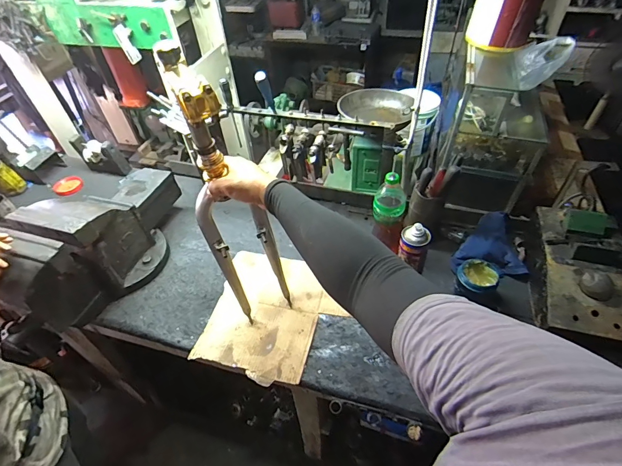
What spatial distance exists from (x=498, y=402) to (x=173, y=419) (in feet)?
5.207

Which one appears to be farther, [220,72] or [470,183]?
[220,72]

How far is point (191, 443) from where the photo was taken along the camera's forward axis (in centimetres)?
143.1

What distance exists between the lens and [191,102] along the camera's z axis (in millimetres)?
431

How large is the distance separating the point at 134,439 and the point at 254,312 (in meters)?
1.010

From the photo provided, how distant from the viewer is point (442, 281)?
928mm

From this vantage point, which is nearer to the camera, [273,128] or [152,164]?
[273,128]

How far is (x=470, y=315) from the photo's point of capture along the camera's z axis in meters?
0.312

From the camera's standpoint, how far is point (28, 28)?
117.5 cm

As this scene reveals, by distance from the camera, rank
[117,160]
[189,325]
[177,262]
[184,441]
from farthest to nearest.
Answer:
[184,441] → [117,160] → [177,262] → [189,325]

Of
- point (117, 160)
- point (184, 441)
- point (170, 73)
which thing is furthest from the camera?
point (184, 441)

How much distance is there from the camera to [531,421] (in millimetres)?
208

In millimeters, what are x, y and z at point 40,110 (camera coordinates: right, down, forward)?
(-1086, -494, 1427)

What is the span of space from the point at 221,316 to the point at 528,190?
3.361 feet

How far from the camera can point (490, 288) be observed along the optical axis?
31.59 inches

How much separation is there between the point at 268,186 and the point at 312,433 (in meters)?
0.856

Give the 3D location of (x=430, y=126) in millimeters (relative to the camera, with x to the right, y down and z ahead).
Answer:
(450, -401, 1309)

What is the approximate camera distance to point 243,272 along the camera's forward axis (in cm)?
101.0

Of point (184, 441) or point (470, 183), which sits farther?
point (184, 441)

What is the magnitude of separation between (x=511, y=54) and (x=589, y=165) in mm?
360

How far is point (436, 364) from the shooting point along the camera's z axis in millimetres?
301

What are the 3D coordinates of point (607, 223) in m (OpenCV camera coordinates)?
(0.726, -0.024, 0.842)

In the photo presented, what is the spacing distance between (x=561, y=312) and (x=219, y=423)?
1.290 m
